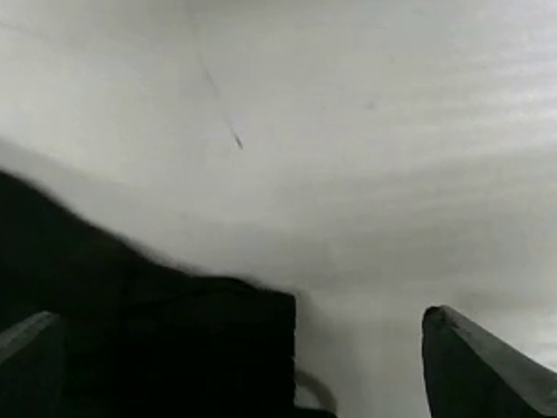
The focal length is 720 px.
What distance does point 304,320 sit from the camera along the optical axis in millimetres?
203

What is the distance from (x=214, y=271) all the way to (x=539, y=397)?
4.97 inches

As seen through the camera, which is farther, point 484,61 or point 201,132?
point 201,132

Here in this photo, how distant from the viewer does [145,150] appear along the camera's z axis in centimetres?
20.7

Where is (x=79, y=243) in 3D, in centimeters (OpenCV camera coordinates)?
(-5.9, 1.0, 21.3)

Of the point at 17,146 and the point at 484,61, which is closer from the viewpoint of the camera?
the point at 484,61

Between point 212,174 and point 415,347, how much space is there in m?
0.073

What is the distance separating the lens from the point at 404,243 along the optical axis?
0.191 m

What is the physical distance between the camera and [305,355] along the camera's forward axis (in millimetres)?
205

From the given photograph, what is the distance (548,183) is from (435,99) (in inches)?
1.35

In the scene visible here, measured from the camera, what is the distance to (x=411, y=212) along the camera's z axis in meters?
0.188

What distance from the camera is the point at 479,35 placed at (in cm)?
17.5

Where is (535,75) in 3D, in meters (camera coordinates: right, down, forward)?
(0.061, -0.032, 0.173)

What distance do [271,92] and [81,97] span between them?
0.189 ft

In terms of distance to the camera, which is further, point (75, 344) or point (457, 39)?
point (75, 344)

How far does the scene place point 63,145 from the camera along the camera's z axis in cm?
21.4

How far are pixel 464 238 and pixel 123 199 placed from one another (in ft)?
0.320

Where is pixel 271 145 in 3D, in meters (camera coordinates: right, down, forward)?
(-0.002, -0.017, 0.195)

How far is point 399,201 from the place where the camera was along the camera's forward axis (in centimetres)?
18.9

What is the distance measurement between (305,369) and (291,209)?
0.047m

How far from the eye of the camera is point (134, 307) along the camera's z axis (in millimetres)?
209
